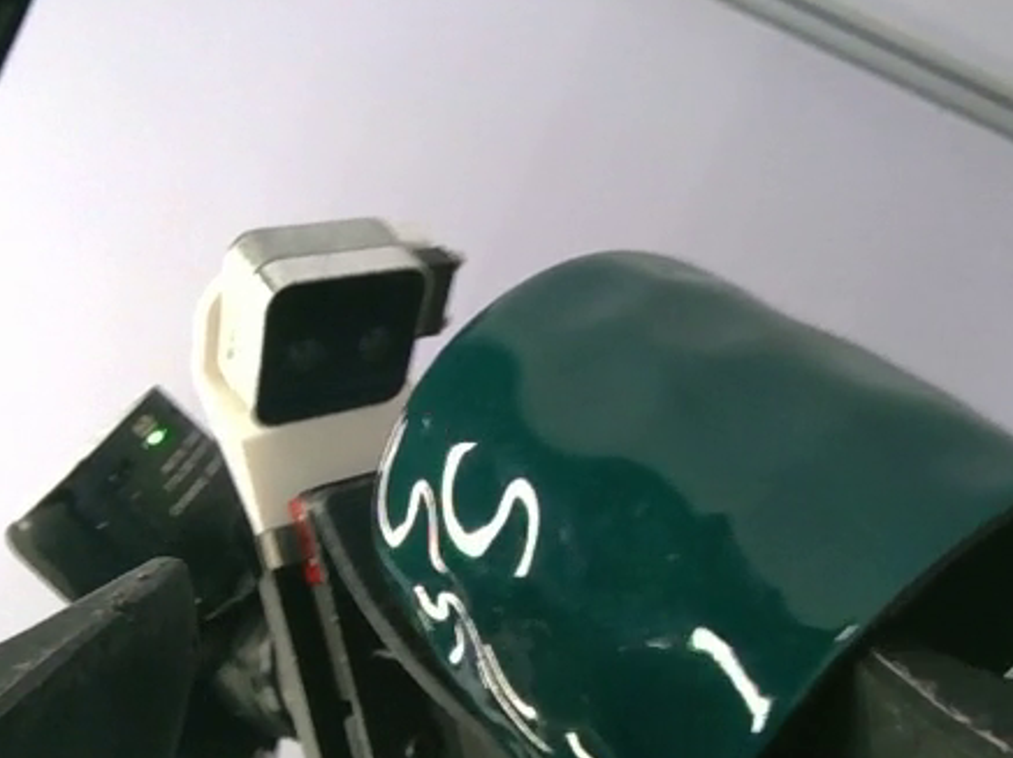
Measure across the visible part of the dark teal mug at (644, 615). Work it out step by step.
Actual span ≈ 7.2 cm
Opposite edges: (511, 754), (886, 365)
Apparent span = √((886 - 511)² + (754 - 365)²) = 540 px
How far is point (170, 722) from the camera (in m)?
0.135
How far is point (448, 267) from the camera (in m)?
0.238
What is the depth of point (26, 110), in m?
0.828
